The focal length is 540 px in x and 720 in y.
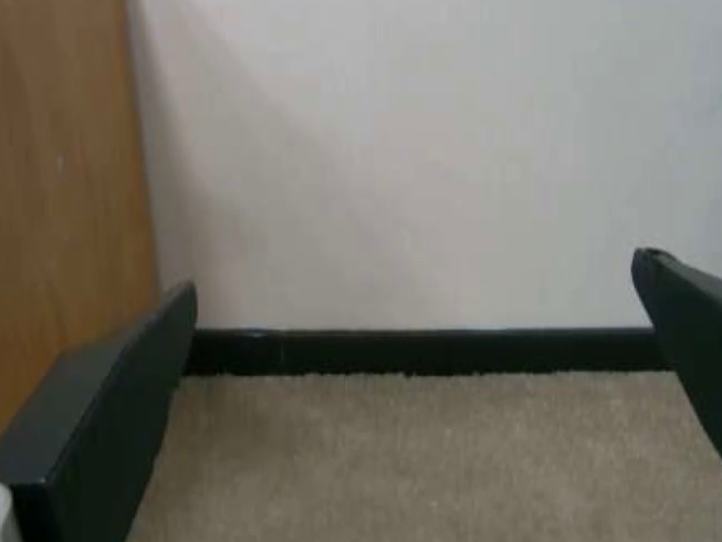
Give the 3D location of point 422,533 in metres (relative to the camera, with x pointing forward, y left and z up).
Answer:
(0.567, -0.065, -0.204)

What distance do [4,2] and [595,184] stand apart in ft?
2.003

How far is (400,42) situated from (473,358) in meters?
0.331

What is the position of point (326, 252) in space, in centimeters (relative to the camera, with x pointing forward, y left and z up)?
(68.2, 4.2, 1.8)

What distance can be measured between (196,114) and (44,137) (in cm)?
20.3

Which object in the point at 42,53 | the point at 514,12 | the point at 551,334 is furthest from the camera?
the point at 551,334

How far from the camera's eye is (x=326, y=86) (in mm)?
610

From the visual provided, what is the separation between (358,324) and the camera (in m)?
0.718

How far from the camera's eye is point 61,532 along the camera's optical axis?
0.247 feet

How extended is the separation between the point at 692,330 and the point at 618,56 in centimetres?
57.7

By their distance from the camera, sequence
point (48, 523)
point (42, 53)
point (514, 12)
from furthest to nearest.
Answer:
point (514, 12) → point (42, 53) → point (48, 523)

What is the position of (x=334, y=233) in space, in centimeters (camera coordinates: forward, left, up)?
(67.3, 3.2, 3.5)

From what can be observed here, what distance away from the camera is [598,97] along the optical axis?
61.2cm

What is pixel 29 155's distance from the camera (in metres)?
0.420

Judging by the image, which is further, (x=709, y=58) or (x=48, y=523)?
(x=709, y=58)

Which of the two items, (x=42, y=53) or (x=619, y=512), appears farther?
(x=619, y=512)

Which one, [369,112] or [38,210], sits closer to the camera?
[38,210]

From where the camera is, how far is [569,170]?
643 mm

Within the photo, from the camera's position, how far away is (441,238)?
0.675 meters

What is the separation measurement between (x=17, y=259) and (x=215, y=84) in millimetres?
269

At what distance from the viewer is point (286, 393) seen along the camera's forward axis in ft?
2.345

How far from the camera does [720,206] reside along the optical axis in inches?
25.90

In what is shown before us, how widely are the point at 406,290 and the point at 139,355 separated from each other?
23.98 inches
